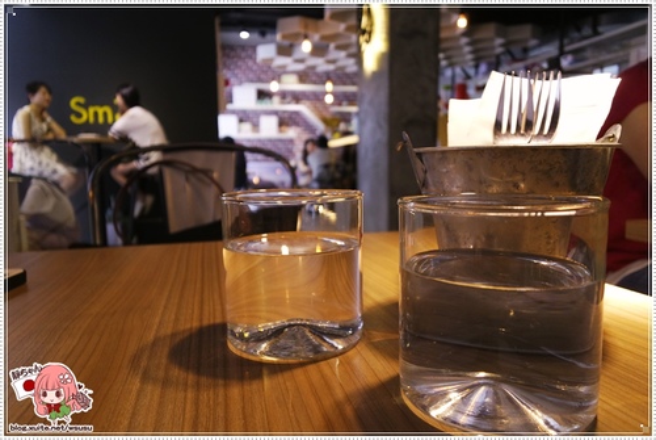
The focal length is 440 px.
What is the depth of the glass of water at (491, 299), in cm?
19.6
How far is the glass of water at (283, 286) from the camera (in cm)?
26.6
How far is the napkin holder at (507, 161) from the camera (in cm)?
34.7
